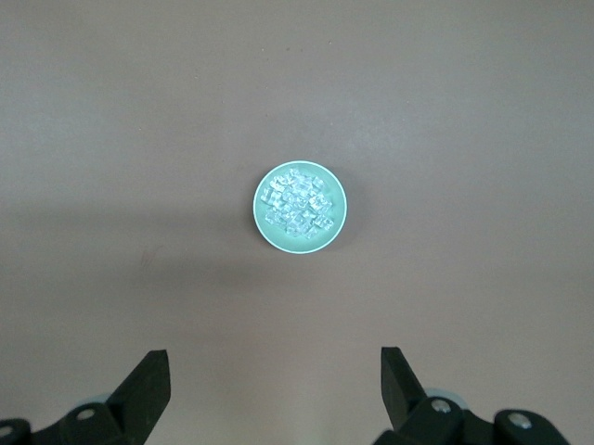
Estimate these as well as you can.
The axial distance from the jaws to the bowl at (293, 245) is 381 mm.
